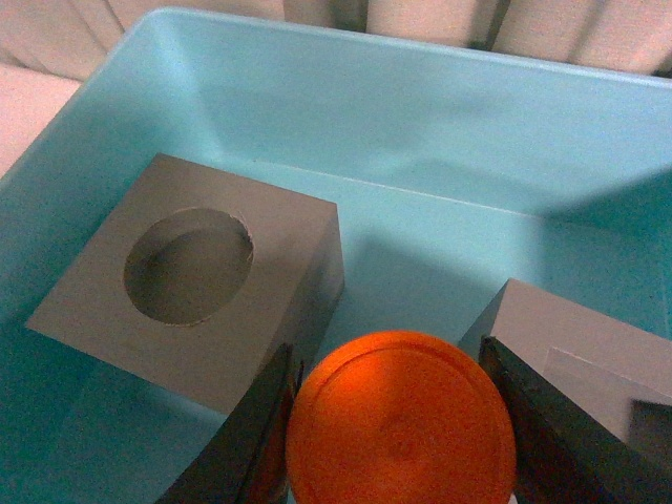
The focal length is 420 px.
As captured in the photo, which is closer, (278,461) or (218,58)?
(278,461)

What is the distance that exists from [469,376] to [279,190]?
0.120 m

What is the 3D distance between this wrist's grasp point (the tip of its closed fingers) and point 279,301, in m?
0.060

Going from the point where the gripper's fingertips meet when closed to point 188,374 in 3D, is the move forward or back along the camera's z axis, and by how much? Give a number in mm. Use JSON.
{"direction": "forward", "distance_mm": 40}

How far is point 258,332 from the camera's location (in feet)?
0.482

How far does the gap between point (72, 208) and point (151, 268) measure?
58 millimetres

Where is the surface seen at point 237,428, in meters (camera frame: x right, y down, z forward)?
(-0.017, 0.029, 0.071)

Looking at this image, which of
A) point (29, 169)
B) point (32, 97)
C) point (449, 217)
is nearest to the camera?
point (29, 169)

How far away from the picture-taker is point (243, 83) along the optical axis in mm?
240

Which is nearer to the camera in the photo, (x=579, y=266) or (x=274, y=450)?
(x=274, y=450)

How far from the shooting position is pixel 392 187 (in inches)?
10.91

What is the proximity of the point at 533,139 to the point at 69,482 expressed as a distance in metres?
0.286

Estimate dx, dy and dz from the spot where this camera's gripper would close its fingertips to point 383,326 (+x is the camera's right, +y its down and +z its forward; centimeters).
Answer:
(1.8, 1.6, 13.1)

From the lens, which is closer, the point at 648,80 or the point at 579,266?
the point at 648,80

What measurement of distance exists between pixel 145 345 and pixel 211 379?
0.093 ft

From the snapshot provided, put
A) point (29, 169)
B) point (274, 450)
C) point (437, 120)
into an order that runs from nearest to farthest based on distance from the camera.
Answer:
point (274, 450) < point (29, 169) < point (437, 120)

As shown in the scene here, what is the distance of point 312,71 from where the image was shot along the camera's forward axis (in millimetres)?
221

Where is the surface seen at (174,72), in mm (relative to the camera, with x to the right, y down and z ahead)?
(-92, -105, 237)

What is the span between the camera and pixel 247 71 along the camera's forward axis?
232 mm

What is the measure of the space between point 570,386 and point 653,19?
14.6 centimetres

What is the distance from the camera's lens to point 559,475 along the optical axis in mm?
69

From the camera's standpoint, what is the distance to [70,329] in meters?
0.151

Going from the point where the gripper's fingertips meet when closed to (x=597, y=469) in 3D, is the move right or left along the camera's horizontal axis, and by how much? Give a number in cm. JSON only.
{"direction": "right", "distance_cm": 3.1}

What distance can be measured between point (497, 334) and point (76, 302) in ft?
0.507

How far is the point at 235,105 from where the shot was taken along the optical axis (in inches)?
10.05

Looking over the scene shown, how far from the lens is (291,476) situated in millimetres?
77

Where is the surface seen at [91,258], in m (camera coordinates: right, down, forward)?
(-0.098, 0.001, 0.166)
